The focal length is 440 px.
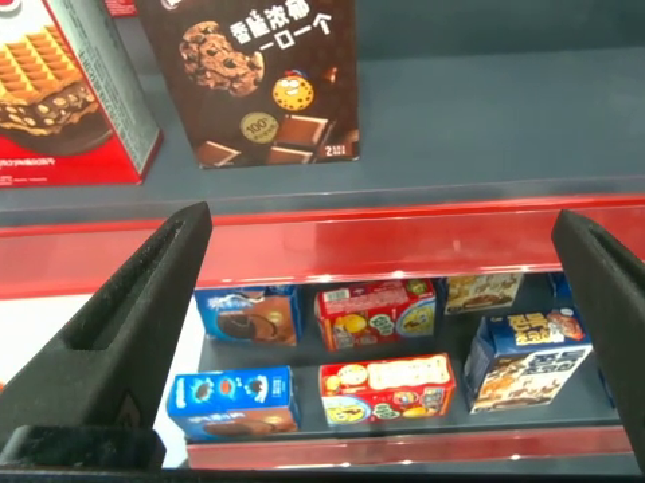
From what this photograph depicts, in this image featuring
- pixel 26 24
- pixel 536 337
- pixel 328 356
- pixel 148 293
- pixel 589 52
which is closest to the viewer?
pixel 148 293

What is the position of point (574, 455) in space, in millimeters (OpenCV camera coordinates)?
(301, 256, 501)

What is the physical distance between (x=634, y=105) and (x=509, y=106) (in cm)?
7.4

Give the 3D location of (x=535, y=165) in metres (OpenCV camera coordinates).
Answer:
(0.111, -0.040, 0.224)

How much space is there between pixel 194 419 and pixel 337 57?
401 mm

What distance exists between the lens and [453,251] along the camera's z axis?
0.21 meters

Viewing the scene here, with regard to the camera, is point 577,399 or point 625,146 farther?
point 577,399

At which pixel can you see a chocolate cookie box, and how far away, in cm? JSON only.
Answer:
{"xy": [258, 73], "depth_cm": 19.2}

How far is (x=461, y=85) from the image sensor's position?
271 mm

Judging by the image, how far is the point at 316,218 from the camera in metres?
0.21

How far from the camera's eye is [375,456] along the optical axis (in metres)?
0.49

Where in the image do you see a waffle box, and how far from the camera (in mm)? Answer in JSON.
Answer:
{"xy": [30, 87], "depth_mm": 191}

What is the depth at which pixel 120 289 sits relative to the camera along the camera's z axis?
0.302ft

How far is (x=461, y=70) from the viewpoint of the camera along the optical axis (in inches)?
11.02

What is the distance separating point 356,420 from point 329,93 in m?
0.40

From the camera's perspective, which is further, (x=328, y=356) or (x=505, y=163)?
(x=328, y=356)

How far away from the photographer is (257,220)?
21.4 cm

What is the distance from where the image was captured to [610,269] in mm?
97

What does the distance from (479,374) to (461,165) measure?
0.986 ft
